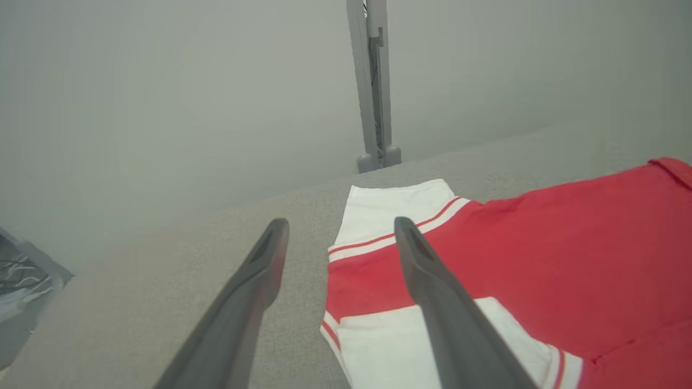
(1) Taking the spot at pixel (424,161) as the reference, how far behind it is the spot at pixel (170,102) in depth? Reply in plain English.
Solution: Around 12.7 centimeters, I think.
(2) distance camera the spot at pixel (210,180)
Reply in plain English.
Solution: Depth: 63.3 centimeters.
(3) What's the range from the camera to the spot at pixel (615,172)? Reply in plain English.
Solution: Roughly 28.6 centimeters from the viewpoint.
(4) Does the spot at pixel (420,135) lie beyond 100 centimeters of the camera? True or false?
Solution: false
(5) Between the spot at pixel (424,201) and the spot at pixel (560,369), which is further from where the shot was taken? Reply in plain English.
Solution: The spot at pixel (424,201) is the more distant one.
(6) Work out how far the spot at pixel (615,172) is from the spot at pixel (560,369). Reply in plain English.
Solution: Around 24.8 centimeters, point to point.
